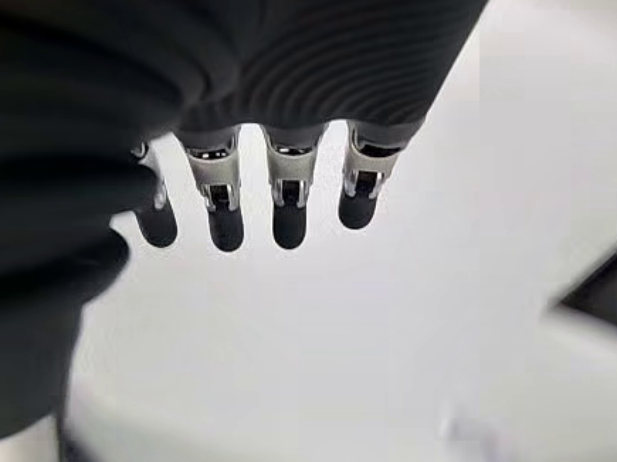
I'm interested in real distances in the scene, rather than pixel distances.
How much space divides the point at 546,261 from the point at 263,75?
71.2 cm

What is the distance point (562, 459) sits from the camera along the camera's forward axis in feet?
2.520

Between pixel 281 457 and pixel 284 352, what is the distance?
216mm

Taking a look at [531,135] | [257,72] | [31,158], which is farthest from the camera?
[531,135]

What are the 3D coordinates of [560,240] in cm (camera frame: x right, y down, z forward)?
(36.4, 1.6, 68.3)

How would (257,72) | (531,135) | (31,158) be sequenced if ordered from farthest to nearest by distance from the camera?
(531,135), (257,72), (31,158)

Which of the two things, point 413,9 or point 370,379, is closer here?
point 413,9

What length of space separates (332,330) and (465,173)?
11.97 inches

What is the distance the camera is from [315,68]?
0.257ft

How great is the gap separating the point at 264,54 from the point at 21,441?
0.069 meters

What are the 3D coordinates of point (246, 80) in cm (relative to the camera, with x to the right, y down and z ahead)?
(-1.0, -2.5, 7.7)

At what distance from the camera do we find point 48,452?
0.065 meters

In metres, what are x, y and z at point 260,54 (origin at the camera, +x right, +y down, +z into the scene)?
(-0.008, -0.027, 0.072)

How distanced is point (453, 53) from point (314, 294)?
2.071 ft

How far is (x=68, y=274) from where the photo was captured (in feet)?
0.192

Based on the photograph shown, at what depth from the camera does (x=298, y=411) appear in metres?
0.746

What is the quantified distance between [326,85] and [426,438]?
816mm

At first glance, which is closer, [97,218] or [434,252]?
[97,218]

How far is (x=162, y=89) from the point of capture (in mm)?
62

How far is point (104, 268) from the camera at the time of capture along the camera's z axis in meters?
0.064

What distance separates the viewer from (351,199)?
0.174 m

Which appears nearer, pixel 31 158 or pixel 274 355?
pixel 31 158

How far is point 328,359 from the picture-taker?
28.39 inches
